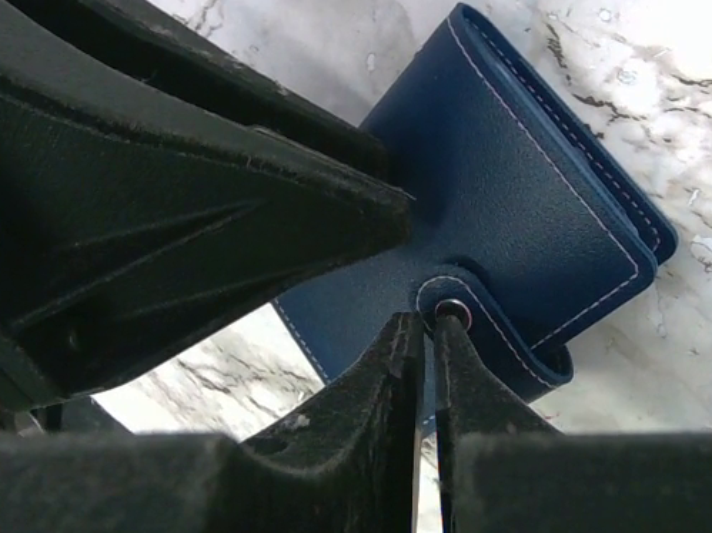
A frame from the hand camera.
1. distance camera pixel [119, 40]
12.6 cm.
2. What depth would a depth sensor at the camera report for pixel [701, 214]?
12.8 cm.
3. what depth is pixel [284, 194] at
12.2 cm.
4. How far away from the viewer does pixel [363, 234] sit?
13.5 cm.
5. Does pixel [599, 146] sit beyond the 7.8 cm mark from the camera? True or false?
True.
